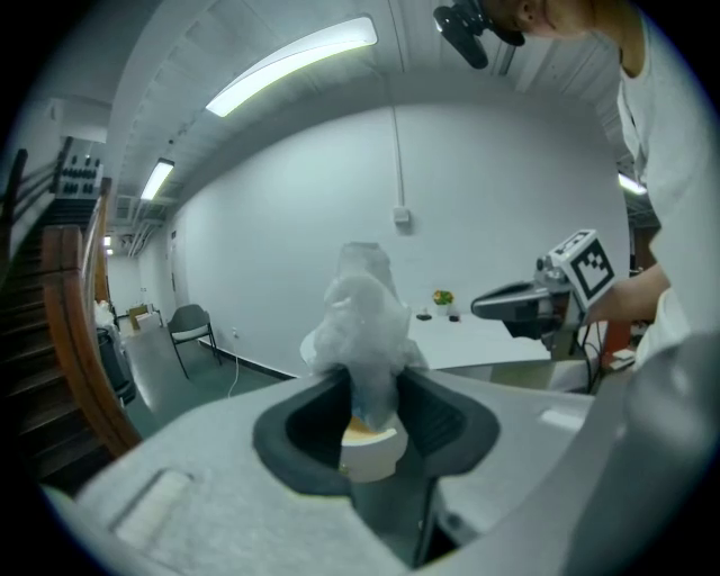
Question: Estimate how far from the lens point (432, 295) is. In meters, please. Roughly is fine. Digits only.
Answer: 0.95

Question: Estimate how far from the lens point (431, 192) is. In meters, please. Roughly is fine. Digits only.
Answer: 0.87

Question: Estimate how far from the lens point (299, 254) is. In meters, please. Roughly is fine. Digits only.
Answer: 1.13

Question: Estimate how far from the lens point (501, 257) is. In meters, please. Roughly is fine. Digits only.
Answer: 0.81

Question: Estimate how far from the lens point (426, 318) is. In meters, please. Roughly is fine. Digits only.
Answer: 0.86

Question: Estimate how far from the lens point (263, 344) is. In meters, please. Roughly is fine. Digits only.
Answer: 1.36

